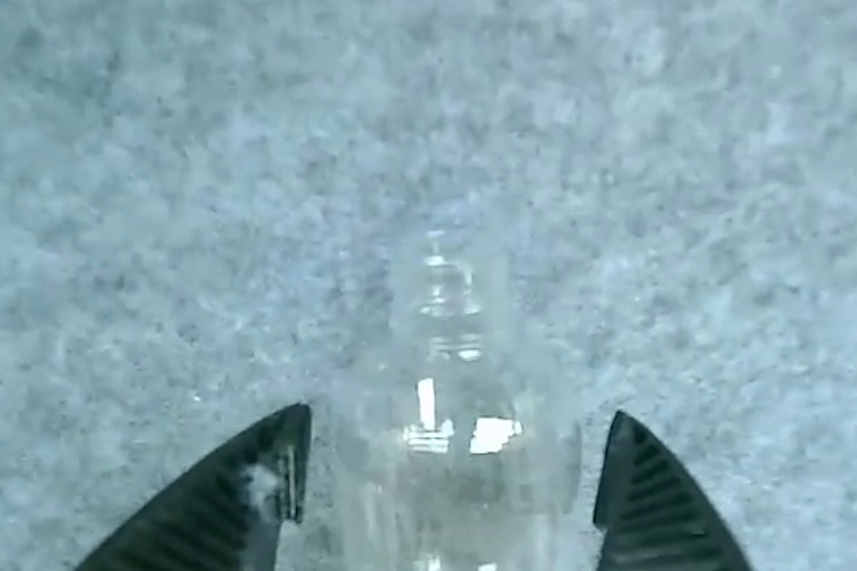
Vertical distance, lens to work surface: 0.12m
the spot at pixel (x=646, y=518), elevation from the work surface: 0.05m
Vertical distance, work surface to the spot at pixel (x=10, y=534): 0.00m
